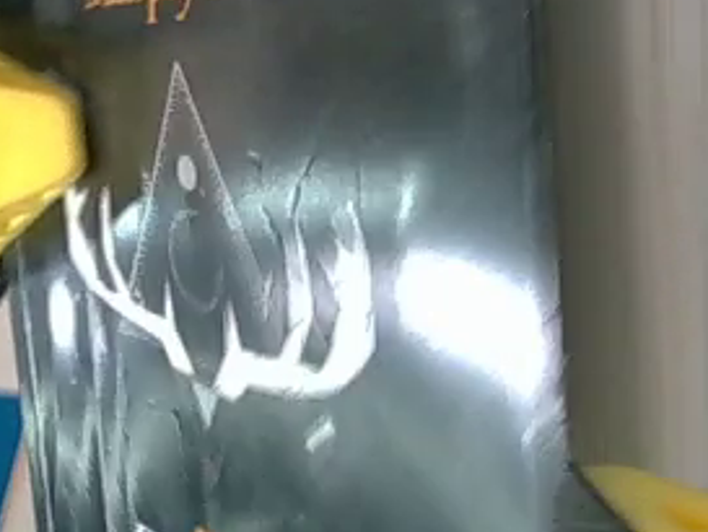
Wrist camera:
In this image, is point (351, 55) over 180 mm away from the camera?
No.
Tell me the distance between the camera and point (504, 216). [mm]
121 mm.
Of point (538, 416) and point (221, 312), which has the smaller depth?
Point (538, 416).
Depth-wise, point (579, 84) or point (364, 419): which comes first?
Point (579, 84).
Please report the distance between the lens and point (551, 413). [mm]
123 mm.
